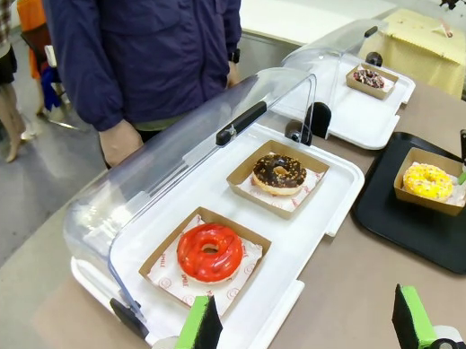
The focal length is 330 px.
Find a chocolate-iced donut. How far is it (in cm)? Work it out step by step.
Pixel: (279, 175)
Opposite edges: (254, 166), (302, 182)
Apparent size = sqrt((302 - 254)^2 + (182 - 166)^2) = 51 px
Real size ≈ 8.9 cm
Depth = focal length * real size / apparent size = 330 * 8.9 / 51 = 57.6 cm
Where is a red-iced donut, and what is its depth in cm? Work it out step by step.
Pixel: (210, 249)
Opposite edges: (177, 253), (241, 253)
Apparent size = 241 - 177 = 64 px
Real size ≈ 9.0 cm
Depth = focal length * real size / apparent size = 330 * 9.0 / 64 = 46.4 cm
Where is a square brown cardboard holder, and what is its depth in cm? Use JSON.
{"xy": [417, 155], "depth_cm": 63.4}
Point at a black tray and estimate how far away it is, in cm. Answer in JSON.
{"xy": [449, 240], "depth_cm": 53.7}
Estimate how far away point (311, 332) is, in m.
0.406
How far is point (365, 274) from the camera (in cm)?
47.6
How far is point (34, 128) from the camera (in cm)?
212.5
